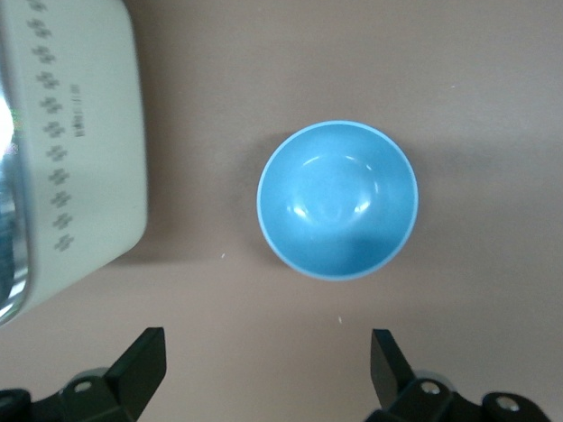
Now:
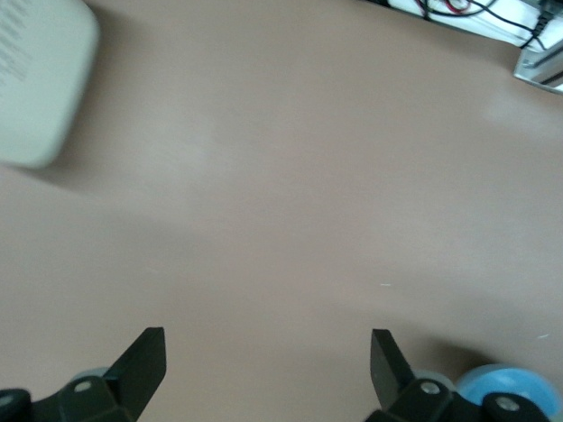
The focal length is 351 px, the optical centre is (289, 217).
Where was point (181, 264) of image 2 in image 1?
[373, 299]
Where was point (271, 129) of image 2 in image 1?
[441, 60]
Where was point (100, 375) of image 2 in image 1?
on the gripper
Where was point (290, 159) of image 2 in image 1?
[484, 95]
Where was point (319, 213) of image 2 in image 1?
[547, 157]
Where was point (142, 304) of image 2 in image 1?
[336, 367]
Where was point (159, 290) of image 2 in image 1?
[353, 342]
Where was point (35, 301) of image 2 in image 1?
[195, 414]
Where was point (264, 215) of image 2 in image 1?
[469, 191]
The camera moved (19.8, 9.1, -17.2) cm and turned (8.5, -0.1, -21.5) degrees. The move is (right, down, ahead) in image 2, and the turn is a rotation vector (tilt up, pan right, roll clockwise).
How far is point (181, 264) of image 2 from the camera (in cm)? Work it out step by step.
Match in image 1: (373, 299)
Lens distortion: small
Corrected for the turn = (373, 299) rotated by (-8.5, 0.1, 21.5) degrees = (330, 382)
Shift in x = 330 − 181 = 149 px
Pixels from centre = 330 − 289 = 41 px
Depth = (focal length × move right − pixels from centre × move ahead) / shift = (351 × 19.8 − 41 × (-17.2)) / 149 = (6949.8 − (-705.2)) / 149 = 7655 / 149 = 51.4 cm
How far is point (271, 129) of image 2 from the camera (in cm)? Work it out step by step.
Match in image 1: (441, 60)
Lens distortion: small
Corrected for the turn = (441, 60) rotated by (-8.5, 0.1, 21.5) degrees = (471, 180)
Shift in x = 471 − 271 = 200 px
Pixels from centre = 471 − 289 = 182 px
Depth = (focal length × move right − pixels from centre × move ahead) / shift = (351 × 19.8 − 182 × (-17.2)) / 200 = (6949.8 − (-3130.4)) / 200 = 10080.2 / 200 = 50.4 cm
